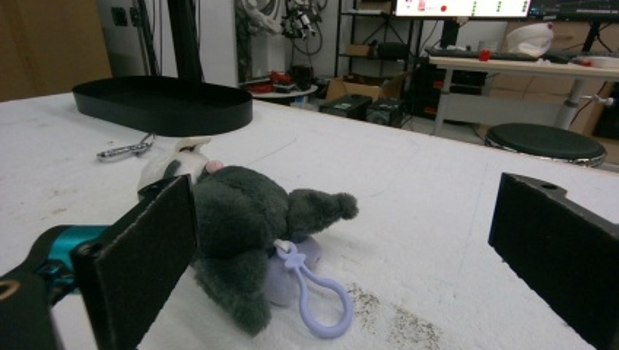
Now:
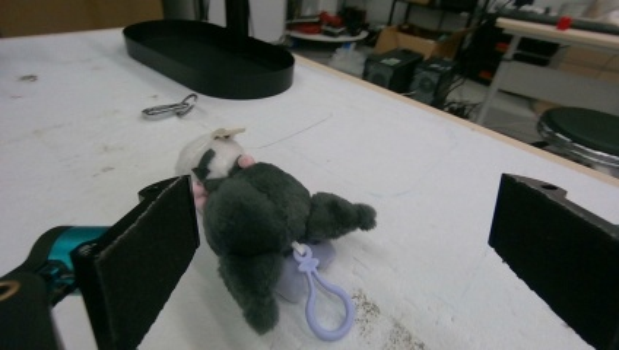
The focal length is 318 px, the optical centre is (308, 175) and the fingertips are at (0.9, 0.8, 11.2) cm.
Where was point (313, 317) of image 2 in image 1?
[309, 314]
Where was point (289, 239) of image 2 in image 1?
[271, 235]
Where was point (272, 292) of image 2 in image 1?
[259, 288]
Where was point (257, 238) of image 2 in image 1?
[236, 235]
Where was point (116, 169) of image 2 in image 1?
[68, 210]
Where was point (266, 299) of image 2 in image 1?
[254, 294]
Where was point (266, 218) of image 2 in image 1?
[243, 211]
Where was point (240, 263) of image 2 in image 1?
[219, 263]
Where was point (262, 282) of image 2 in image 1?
[246, 277]
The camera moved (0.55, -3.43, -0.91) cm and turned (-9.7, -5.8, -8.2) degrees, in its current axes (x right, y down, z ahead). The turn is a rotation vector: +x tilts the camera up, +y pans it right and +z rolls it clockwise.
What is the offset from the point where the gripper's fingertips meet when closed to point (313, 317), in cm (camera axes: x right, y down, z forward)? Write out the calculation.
In image 1: (309, 314)
Lens distortion: small
Corrected for the turn = (309, 314) rotated by (9.7, 5.8, 8.2) degrees = (325, 255)
Parallax in y = 255 - 317 = -62 px
Pixels from centre = 255 - 175 = 80 px
Depth = (focal length · move down - pixels from centre · move ahead) / parallax = (318 · (-3.43) - 80 · (-0.91)) / (-62) = (-1090.74 - (-72.8)) / (-62) = -1017.94 / (-62) = 16.4 cm
Right of the camera = (x - centre x) · depth / focal length = (313 - 308) · 16.4 / 318 = 0.3 cm
Down from the camera = (y - centre y) · depth / focal length = (317 - 175) · 16.4 / 318 = 7.3 cm
Offset = (right, down, depth) - fingertips = (0.3, 7.3, 16.4) - (0.9, 0.8, 11.2) = (-0.6, 6.5, 5.2) cm
Between the fingers? no
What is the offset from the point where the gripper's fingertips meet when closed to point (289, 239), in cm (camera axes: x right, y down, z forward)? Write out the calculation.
In image 1: (271, 235)
Lens distortion: small
Corrected for the turn = (271, 235) rotated by (9.7, 5.8, 8.2) degrees = (299, 177)
Parallax in y = 177 - 239 = -62 px
Pixels from centre = 177 - 175 = 2 px
Depth = (focal length · move down - pixels from centre · move ahead) / parallax = (318 · (-3.43) - 2 · (-0.91)) / (-62) = (-1090.74 - (-1.82)) / (-62) = -1088.92 / (-62) = 17.6 cm
Right of the camera = (x - centre x) · depth / focal length = (289 - 308) · 17.6 / 318 = -1.1 cm
Down from the camera = (y - centre y) · depth / focal length = (239 - 175) · 17.6 / 318 = 3.5 cm
Offset = (right, down, depth) - fingertips = (-1.1, 3.5, 17.6) - (0.9, 0.8, 11.2) = (-2.0, 2.7, 6.4) cm
Between the fingers? no
